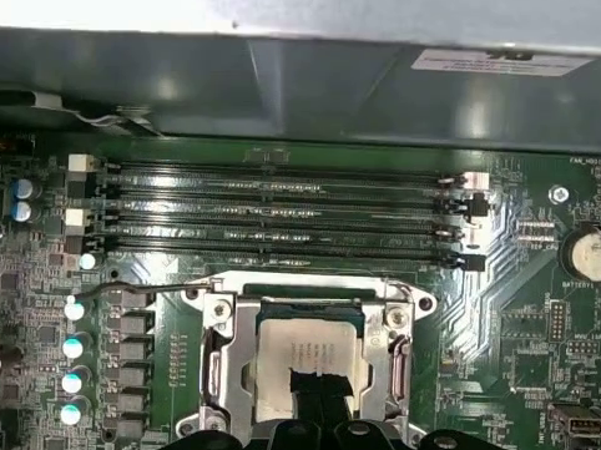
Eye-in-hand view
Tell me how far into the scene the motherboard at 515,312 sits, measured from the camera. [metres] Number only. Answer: 0.206
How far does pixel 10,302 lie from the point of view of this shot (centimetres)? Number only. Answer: 20.1
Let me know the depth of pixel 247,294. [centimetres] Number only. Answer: 20.1
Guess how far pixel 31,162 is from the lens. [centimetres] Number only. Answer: 19.9
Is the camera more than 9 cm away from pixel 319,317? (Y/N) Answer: Y
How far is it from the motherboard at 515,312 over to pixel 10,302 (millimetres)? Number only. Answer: 209
